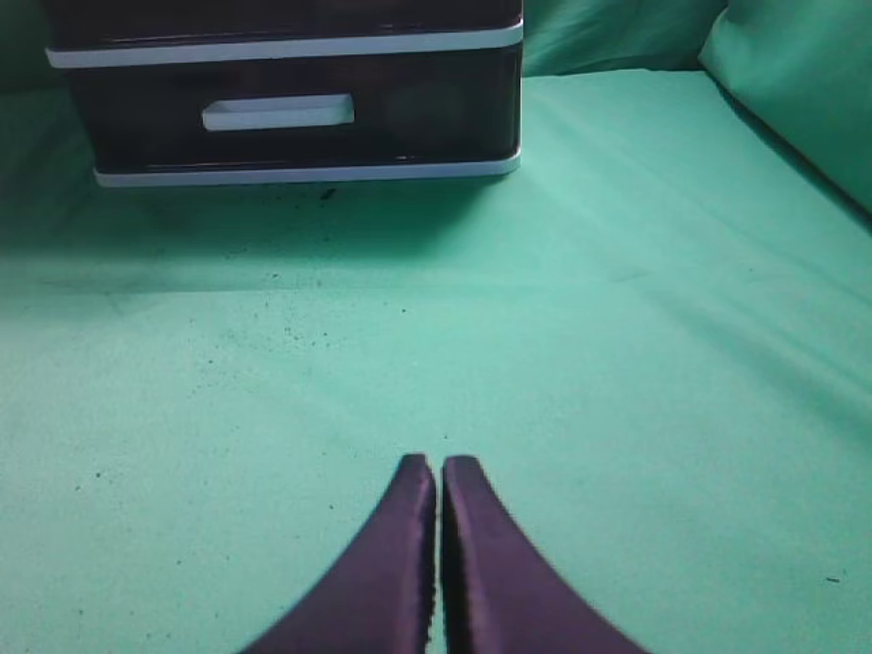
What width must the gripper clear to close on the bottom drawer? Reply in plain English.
Around 8.7 cm across.

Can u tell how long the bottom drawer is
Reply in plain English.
Approximately 31.7 cm.

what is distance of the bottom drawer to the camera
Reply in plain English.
Looks like 44.8 cm.

